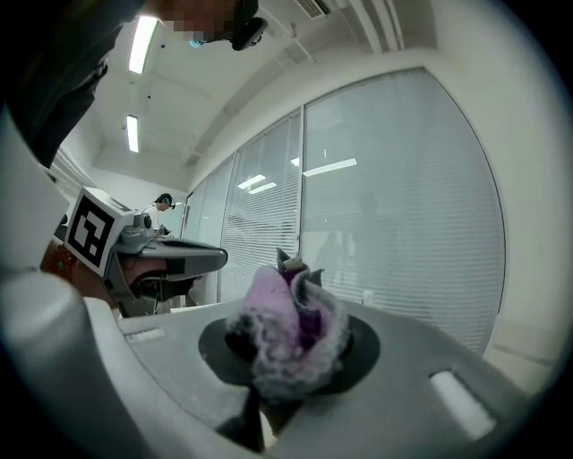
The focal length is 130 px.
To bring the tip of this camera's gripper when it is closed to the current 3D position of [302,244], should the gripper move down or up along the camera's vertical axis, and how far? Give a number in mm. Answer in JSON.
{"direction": "down", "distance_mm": 60}

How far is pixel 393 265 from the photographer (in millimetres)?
511

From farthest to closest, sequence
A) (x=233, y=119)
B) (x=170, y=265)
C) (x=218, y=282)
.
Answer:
1. (x=233, y=119)
2. (x=218, y=282)
3. (x=170, y=265)

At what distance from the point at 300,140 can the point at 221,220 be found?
1.25 meters

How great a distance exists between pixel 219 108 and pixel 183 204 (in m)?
2.52

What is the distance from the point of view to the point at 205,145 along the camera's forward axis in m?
2.64

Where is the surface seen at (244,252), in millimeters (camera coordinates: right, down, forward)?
(-393, 237, 1165)

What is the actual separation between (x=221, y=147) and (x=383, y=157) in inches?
96.95

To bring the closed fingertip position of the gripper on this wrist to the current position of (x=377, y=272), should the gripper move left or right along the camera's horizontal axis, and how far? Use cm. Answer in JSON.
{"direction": "right", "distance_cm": 41.9}

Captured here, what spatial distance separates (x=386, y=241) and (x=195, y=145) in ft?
12.82

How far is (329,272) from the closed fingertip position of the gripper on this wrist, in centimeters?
65.2

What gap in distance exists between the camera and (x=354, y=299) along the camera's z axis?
58.1 cm

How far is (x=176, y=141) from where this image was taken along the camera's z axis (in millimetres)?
2299

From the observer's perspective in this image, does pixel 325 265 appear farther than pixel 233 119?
No

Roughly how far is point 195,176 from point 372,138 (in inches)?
142.18

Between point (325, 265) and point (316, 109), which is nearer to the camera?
point (325, 265)

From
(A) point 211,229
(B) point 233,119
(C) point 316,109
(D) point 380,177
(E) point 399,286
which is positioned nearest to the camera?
(E) point 399,286

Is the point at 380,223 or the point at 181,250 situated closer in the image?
the point at 181,250

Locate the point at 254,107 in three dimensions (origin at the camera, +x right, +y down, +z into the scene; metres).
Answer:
(-0.519, -1.799, 1.637)

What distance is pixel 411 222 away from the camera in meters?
0.49

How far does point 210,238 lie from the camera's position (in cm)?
167.9

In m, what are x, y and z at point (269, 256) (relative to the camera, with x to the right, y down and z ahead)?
(-0.138, 0.226, 0.966)

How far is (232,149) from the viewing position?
69.05 inches

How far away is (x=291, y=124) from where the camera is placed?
1.11m

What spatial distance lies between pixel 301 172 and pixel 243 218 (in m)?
0.70

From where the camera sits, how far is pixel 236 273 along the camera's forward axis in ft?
3.91

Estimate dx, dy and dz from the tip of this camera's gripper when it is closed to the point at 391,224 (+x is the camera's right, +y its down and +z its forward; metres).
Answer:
(0.490, -0.059, 0.442)
